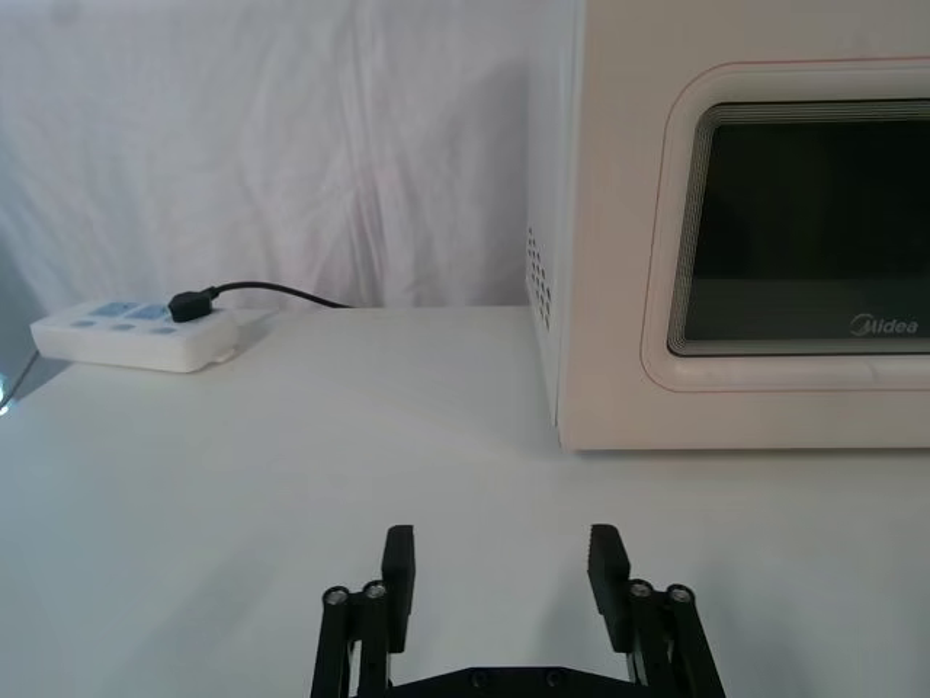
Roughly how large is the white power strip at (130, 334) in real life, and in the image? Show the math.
True size ≈ 18.1 cm
Edge pixels: (31, 326), (236, 344)
Apparent size = √((236 - 31)² + (344 - 326)²) = 206 px
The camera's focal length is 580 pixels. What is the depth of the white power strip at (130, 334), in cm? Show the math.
Depth = focal length · true size / apparent size = 580 · 18.1 / 206 = 51.0 cm
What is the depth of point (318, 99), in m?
0.570
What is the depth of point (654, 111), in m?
0.250
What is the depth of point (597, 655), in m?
0.227
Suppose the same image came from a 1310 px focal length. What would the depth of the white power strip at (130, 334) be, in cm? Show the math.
Depth = focal length · true size / apparent size = 1310 · 18.1 / 206 = 115.1 cm
